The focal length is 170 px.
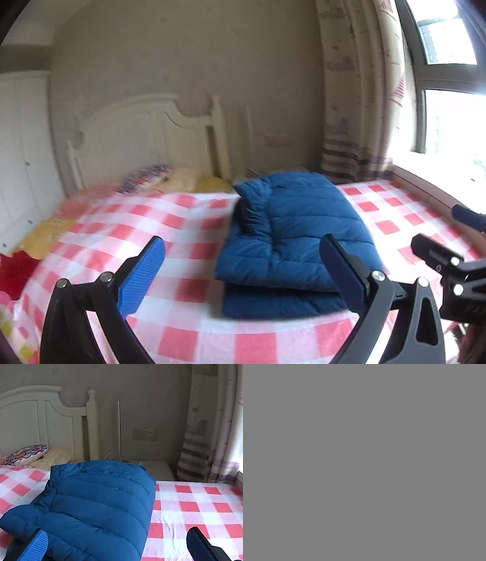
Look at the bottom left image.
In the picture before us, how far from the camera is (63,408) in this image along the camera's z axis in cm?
123.2

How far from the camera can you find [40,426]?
50.91 inches

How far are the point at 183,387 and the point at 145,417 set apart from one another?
383 mm

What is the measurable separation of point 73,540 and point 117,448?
44.28 inches

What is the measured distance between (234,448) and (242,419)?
11.7 centimetres

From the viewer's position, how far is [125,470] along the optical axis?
412mm

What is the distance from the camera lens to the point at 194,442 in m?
0.938

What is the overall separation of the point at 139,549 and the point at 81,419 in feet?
3.816

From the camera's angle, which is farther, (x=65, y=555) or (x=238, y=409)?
(x=238, y=409)

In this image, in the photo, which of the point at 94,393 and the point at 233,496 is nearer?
the point at 233,496

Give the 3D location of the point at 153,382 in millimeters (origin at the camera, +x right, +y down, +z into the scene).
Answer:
(237, -599, 1140)

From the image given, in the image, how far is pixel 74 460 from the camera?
133.4 cm

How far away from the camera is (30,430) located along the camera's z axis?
131.3 cm

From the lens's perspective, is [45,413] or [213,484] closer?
[213,484]

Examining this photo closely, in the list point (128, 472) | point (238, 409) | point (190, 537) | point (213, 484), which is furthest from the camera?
point (213, 484)

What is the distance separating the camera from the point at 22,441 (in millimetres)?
1349

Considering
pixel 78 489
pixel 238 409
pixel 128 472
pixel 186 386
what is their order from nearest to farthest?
pixel 78 489 → pixel 128 472 → pixel 238 409 → pixel 186 386

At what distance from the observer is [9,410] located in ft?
4.179

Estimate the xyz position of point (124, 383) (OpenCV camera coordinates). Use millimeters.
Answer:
(24, -595, 1165)

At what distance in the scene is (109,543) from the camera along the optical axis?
21.3 centimetres

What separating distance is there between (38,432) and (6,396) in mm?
523

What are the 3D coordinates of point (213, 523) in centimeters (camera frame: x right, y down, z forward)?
(24.1, 15.1, 37.3)

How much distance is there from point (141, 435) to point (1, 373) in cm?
151.6
